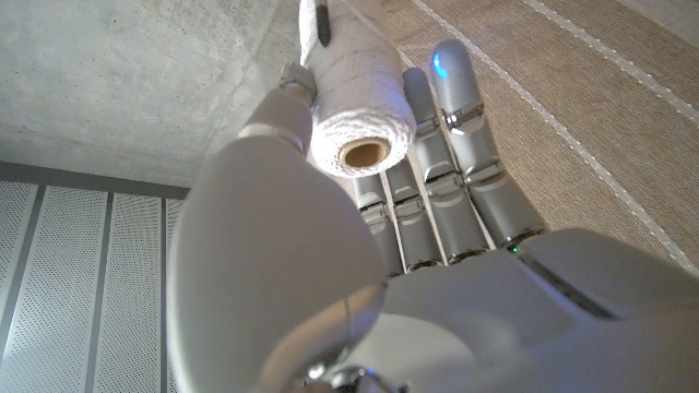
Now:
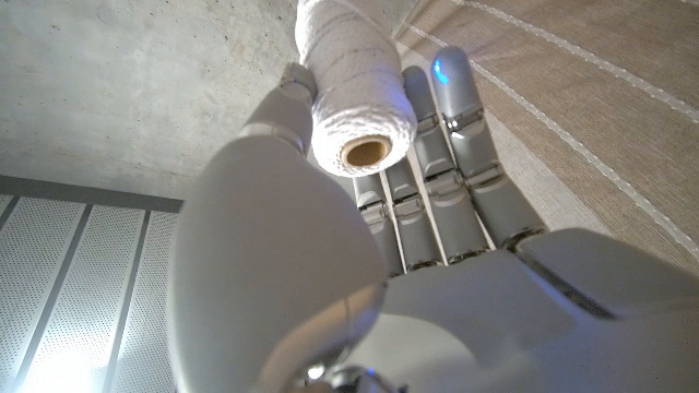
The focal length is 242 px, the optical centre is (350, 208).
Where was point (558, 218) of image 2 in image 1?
hidden
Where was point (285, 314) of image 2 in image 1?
on the gripper
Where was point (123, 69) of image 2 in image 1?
out of view
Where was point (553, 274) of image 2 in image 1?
on the gripper
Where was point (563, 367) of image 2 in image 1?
on the gripper
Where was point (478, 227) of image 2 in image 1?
moved
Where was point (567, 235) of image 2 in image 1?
on the gripper
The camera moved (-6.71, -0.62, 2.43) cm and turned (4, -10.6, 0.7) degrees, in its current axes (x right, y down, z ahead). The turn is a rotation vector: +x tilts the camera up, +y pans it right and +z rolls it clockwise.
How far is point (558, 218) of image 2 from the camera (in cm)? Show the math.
In image 1: hidden, so can't triangulate
Depth ≈ 43.3 cm
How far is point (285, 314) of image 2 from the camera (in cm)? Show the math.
In image 1: it moves with the camera, so can't triangulate
Depth ≈ 4.6 cm
